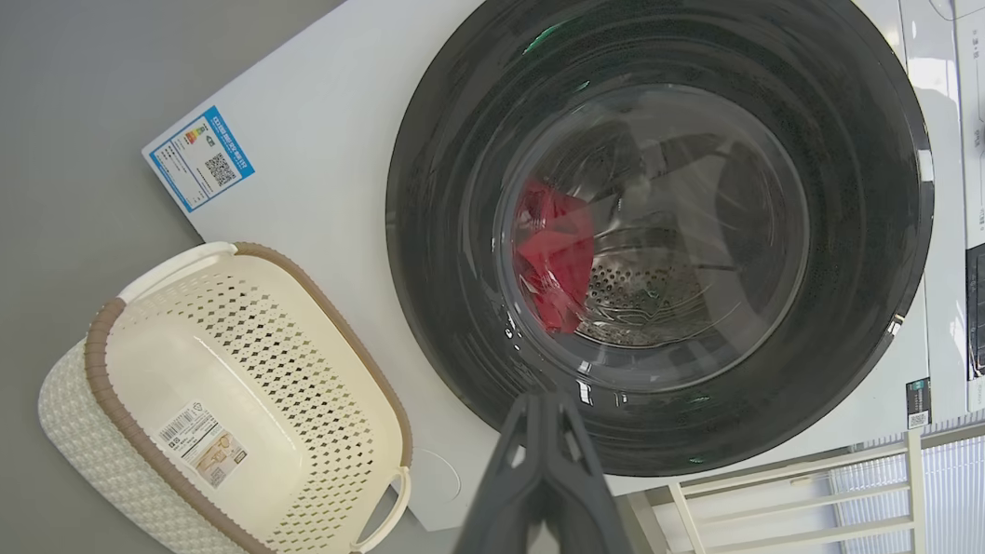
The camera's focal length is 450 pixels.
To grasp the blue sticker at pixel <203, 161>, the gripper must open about six centimetres.
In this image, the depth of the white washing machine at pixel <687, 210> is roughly forty-three centimetres.
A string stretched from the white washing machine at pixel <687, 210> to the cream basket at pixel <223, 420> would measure fifty centimetres.
